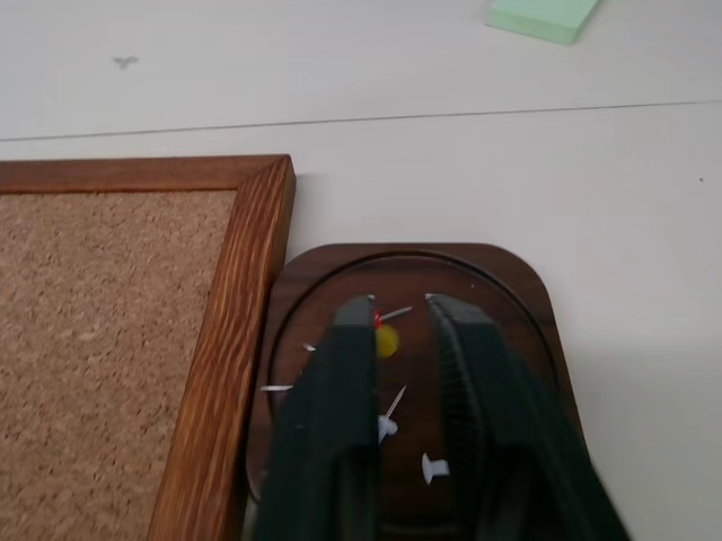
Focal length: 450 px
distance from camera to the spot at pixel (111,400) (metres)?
approx. 0.127 m

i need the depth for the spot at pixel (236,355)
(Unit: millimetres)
approx. 129 mm

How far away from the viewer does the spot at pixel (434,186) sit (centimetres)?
approx. 18.2 cm

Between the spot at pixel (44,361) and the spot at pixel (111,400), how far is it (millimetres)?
approx. 28 mm

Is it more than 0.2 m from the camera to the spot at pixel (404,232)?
no

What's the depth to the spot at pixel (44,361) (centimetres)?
approx. 13.5 cm

